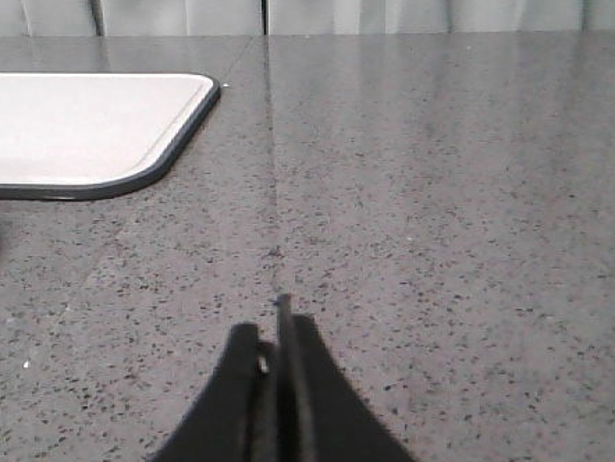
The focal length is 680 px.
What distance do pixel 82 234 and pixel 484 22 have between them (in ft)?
1.745

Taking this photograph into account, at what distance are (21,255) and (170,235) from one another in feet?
0.237

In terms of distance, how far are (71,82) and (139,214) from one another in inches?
10.32

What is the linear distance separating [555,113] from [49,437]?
40.9cm

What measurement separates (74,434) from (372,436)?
6.88 inches

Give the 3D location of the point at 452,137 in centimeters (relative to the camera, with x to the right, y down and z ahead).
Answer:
(9.7, -6.3, 46.2)

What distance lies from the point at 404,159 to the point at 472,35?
35.5 cm

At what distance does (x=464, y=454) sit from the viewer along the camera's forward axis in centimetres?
22.1

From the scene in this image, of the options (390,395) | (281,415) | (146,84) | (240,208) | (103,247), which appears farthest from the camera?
(146,84)

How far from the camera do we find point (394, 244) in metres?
0.336

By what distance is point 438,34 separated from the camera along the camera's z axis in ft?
2.402

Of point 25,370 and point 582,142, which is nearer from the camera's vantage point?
point 25,370

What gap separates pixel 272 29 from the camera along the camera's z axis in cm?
75.0

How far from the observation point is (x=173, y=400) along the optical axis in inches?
9.49

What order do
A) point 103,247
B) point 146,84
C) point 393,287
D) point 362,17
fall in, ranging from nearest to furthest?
1. point 393,287
2. point 103,247
3. point 146,84
4. point 362,17

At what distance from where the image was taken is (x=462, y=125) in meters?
0.481

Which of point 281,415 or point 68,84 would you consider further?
point 68,84

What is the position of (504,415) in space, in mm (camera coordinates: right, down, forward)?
(64, 60, 236)

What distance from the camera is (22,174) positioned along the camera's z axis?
15.67 inches

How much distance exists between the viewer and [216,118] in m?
0.506

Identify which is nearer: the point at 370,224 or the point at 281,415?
the point at 281,415

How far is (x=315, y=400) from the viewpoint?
0.288ft

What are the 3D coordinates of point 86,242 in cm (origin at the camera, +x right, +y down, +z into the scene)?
(-11.1, 0.6, 34.0)
